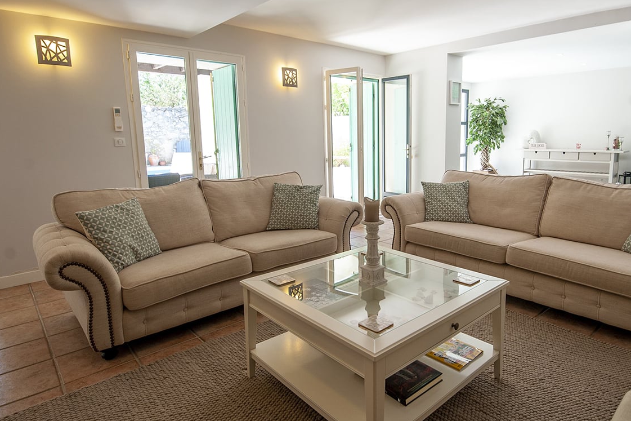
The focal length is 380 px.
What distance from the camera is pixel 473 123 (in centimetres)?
821

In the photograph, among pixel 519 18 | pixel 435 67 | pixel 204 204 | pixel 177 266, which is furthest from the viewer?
pixel 435 67

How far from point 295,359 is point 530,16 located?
416cm

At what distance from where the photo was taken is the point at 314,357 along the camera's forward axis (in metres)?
1.93

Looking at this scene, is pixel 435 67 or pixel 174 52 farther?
pixel 435 67

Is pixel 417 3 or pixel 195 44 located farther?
pixel 195 44

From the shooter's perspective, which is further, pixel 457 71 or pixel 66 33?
pixel 457 71

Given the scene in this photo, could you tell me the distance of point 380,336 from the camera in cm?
143

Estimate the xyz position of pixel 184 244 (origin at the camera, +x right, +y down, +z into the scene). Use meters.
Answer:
(-0.97, 0.25, 3.05)

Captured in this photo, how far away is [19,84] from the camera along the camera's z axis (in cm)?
354

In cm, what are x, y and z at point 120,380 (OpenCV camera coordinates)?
(-101, 88, 220)

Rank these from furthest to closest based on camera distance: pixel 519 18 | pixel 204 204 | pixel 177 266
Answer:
1. pixel 519 18
2. pixel 204 204
3. pixel 177 266

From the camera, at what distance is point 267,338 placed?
98.4 inches

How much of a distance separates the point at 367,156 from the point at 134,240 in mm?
3909

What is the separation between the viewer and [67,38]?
12.0 feet

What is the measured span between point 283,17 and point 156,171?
2121 mm

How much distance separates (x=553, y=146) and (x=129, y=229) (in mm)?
8287

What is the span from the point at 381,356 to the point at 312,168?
4176 mm

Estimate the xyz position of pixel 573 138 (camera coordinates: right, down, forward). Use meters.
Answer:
(5.36, -1.49, 7.38)

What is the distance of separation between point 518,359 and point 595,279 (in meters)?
0.72

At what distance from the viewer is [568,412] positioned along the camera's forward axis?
5.42 feet

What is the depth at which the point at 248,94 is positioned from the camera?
466 cm

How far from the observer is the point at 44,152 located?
3702 millimetres
